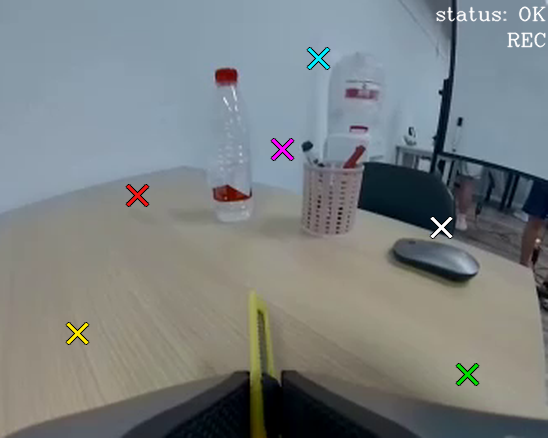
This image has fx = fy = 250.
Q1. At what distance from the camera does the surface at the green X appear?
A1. Estimated at 0.136 m.

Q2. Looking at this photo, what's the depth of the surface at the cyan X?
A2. Estimated at 1.259 m.

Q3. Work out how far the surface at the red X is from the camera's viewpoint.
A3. Estimated at 0.531 m.

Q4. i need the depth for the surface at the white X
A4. I'd say 0.673 m.

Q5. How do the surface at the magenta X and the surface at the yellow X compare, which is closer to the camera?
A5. The closer one is the surface at the yellow X.

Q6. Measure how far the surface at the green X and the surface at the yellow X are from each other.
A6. Roughly 0.314 m.

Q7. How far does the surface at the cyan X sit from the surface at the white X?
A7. They're about 1.089 m apart.

